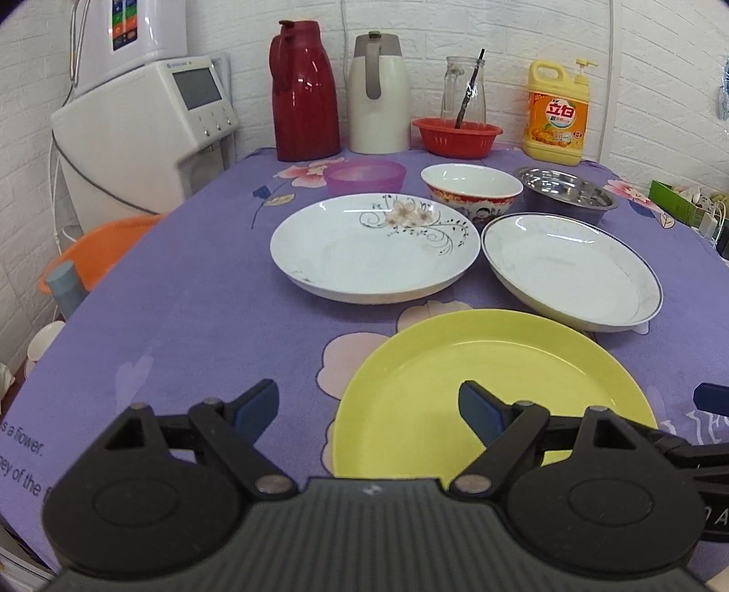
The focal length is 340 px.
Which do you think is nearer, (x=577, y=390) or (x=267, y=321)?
(x=577, y=390)

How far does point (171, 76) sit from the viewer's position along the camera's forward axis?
1.490ft

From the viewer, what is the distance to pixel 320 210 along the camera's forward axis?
1.098 ft

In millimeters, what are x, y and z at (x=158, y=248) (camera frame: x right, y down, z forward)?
(-258, -64, 340)

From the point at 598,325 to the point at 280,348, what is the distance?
0.21m

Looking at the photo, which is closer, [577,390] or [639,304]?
[577,390]

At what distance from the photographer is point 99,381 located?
188mm

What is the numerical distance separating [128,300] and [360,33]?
706mm

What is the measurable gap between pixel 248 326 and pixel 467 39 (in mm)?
756

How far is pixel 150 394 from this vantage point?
0.18 m

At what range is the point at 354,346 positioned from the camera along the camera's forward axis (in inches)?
8.73

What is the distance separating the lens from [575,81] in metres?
0.53

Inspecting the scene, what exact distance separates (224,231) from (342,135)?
1.496 feet

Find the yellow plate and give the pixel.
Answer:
(497, 387)

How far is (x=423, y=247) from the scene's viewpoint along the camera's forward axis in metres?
0.31

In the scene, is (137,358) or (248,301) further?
(248,301)

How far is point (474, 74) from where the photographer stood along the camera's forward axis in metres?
0.51

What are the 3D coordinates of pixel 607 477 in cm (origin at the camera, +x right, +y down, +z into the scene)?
(4.9, 3.7, 5.2)
